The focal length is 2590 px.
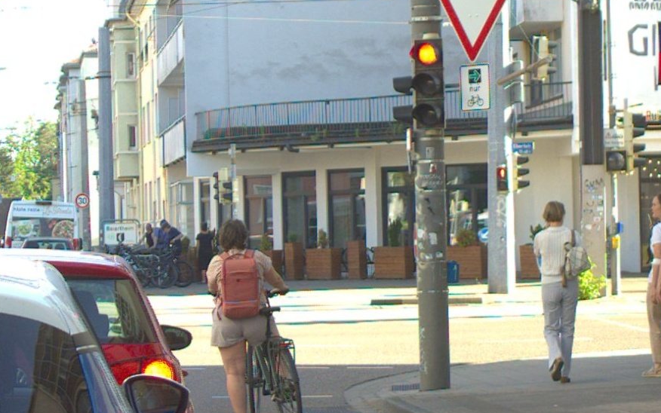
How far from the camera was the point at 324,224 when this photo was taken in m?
73.4

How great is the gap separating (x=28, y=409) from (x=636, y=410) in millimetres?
14016

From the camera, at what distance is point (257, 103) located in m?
74.1

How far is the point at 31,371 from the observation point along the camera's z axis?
5.71 meters

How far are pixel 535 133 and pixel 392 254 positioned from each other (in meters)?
7.42

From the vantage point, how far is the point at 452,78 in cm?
7471

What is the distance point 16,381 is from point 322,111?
2697 inches

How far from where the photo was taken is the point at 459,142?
6934 centimetres

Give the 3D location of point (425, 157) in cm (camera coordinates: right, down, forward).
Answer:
(257, -130, 7017)

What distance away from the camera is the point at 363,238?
248 ft

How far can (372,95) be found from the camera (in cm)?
7436

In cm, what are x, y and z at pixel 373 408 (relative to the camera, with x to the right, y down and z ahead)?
(37, 177, 2275)

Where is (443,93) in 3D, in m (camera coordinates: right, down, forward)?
(3.22, -3.22, 74.69)

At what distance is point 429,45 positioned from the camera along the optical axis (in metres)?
74.6

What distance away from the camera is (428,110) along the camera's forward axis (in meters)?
74.6
